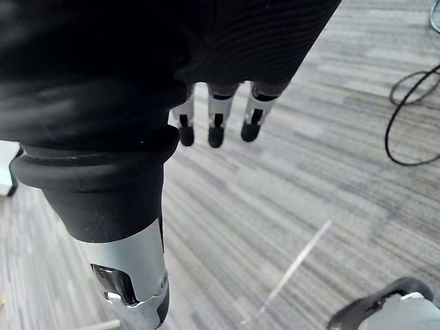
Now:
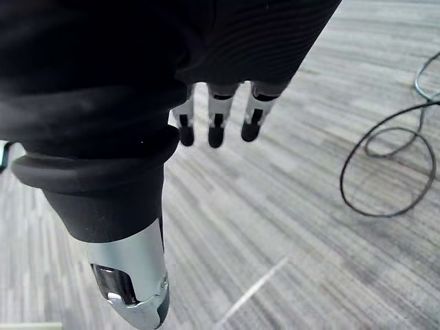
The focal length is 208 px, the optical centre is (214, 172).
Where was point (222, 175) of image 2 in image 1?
[244, 153]
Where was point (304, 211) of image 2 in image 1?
[339, 172]
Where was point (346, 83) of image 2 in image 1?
[358, 34]
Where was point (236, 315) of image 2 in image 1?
[289, 282]
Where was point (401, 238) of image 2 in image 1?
out of view
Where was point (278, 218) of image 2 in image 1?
[312, 185]
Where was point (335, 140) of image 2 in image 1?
[357, 96]
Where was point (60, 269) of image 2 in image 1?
hidden
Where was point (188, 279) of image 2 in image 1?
[233, 258]
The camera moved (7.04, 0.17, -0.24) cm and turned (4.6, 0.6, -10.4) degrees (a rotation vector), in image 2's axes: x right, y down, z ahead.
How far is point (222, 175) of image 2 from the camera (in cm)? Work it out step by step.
Same point in image 1: (244, 153)
Lens distortion: small
Corrected for the turn = (244, 153) rotated by (-4.6, -0.6, 10.4) degrees = (243, 175)
Shift in x = 243 − 222 = 21 px
Pixels from centre = 243 − 214 = 29 px
Depth = (focal length × move right − pixels from centre × move ahead) ÷ shift = (208 × 7.04 − 29 × (-0.24)) ÷ 21 = (1464.32 − (-6.96)) ÷ 21 = 1471.28 ÷ 21 = 70.1 cm
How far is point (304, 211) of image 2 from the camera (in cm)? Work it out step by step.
Same point in image 1: (339, 172)
Lens distortion: small
Corrected for the turn = (339, 172) rotated by (-4.6, -0.6, 10.4) degrees = (333, 211)
Shift in x = 333 − 304 = 29 px
Pixels from centre = 333 − 214 = 119 px
Depth = (focal length × move right − pixels from centre × move ahead) ÷ shift = (208 × 7.04 − 119 × (-0.24)) ÷ 29 = (1464.32 − (-28.56)) ÷ 29 = 1492.88 ÷ 29 = 51.5 cm
